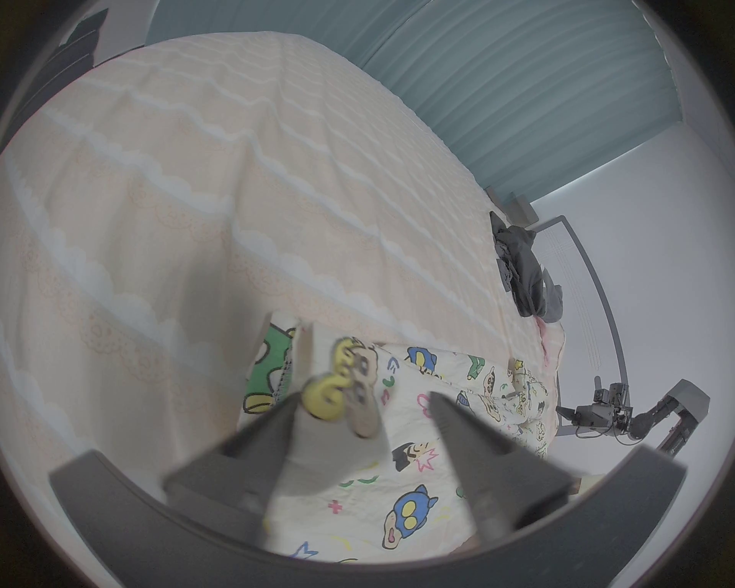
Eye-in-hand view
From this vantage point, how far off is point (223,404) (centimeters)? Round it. about 8 cm
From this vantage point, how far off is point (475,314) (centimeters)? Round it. about 29 cm
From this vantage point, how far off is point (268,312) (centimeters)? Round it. about 11 cm
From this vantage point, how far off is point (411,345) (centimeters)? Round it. about 18 cm
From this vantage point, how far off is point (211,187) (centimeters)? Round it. about 10 cm
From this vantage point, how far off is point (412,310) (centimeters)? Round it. about 19 cm
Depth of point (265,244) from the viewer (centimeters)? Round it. about 12 cm
